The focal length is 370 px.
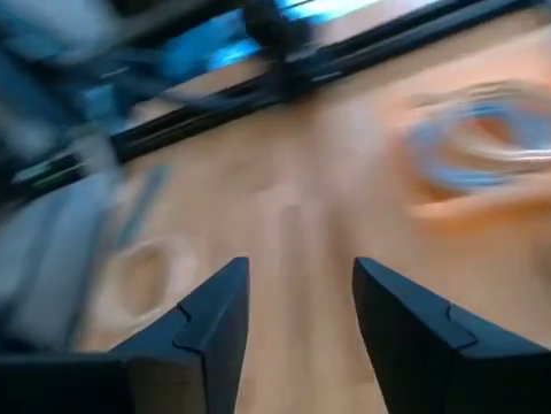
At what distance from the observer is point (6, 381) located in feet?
0.11

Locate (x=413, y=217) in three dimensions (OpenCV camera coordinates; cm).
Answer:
(15.7, 1.2, 42.4)

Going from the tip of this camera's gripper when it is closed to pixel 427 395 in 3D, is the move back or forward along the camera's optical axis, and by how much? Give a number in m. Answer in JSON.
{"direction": "back", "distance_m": 0.043}

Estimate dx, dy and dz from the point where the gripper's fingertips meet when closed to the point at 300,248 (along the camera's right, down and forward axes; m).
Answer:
(0.021, 0.033, 0.351)

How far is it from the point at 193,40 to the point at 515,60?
29.49 inches

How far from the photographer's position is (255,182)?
1.825 ft

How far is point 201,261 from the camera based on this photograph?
0.51 meters

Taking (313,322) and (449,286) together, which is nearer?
(449,286)

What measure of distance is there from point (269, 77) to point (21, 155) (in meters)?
0.54

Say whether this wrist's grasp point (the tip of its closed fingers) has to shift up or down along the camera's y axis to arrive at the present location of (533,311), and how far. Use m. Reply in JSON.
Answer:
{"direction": "down", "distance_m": 0.073}

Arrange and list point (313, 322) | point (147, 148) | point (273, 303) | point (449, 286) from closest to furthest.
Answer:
point (449, 286), point (313, 322), point (273, 303), point (147, 148)

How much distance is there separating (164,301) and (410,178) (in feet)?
1.17

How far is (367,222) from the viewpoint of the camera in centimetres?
44.4

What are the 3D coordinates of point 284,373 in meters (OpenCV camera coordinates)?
(0.009, 0.172, 0.384)

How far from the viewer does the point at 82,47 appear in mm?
602

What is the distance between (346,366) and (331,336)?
33 mm

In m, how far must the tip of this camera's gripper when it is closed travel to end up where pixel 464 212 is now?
0.30

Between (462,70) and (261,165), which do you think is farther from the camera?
(261,165)

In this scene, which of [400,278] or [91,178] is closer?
[400,278]

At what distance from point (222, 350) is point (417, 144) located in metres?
0.42

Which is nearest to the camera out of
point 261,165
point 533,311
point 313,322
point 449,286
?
point 533,311

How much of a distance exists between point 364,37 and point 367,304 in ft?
2.04

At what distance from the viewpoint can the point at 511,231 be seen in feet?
1.22

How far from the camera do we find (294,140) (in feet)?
1.88

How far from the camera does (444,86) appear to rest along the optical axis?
448mm

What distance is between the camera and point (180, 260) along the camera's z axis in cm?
52.8

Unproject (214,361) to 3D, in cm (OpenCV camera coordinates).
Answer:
(-1.1, 2.7, 6.4)
